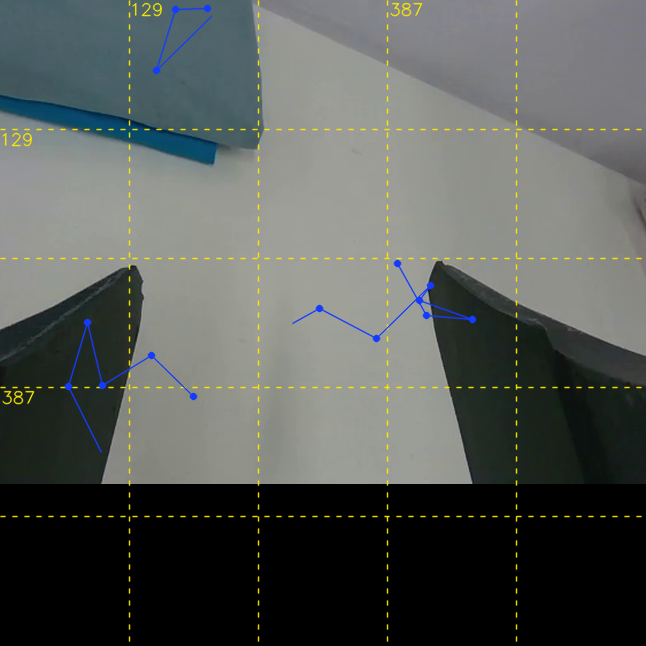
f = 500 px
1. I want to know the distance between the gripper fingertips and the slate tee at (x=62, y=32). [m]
0.324
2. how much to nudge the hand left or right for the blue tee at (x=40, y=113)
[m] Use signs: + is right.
-0.188
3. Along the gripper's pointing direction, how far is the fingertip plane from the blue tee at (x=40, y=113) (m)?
0.221
